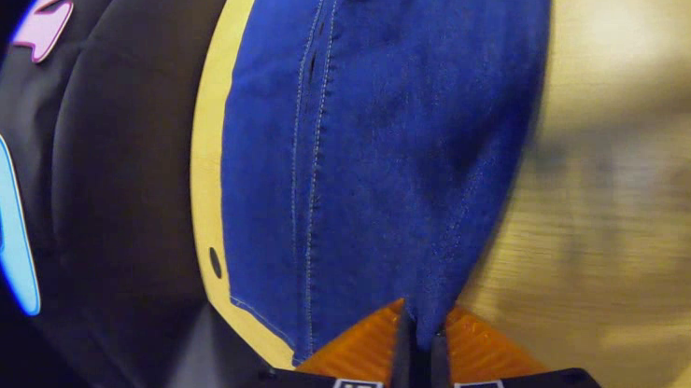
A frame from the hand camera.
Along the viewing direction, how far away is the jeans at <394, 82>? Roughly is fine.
~0.14 m
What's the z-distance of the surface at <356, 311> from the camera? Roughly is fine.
~0.18 m
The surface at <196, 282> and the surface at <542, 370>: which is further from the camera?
The surface at <196, 282>
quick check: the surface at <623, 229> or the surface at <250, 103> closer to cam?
The surface at <623, 229>
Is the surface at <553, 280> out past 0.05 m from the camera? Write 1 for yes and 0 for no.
1
